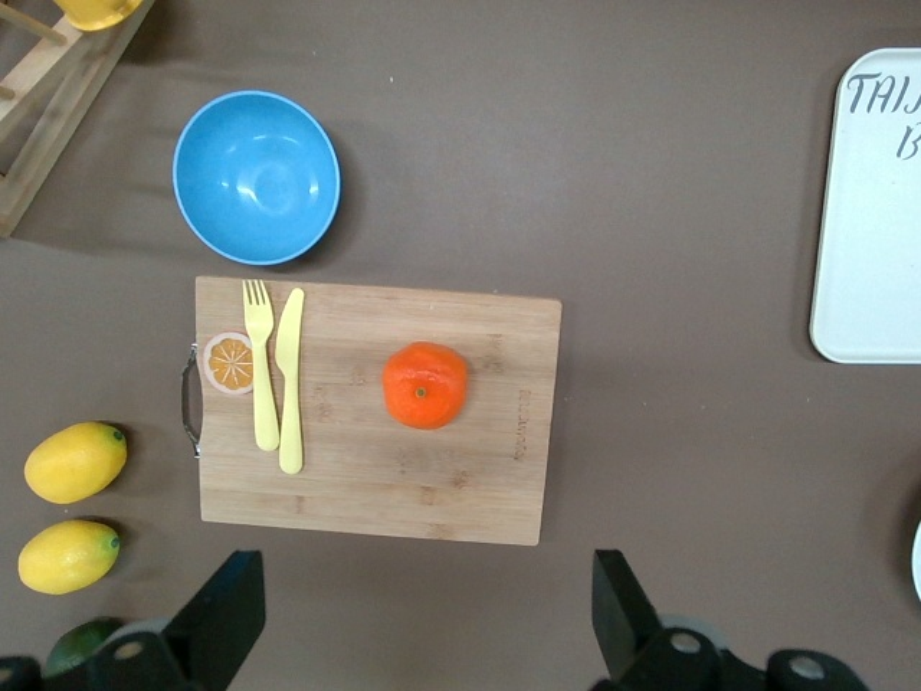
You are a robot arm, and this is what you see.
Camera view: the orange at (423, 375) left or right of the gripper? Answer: left
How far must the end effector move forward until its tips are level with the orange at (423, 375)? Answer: 11.3 in
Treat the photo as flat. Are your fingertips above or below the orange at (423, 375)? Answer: below
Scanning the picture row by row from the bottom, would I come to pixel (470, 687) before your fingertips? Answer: yes
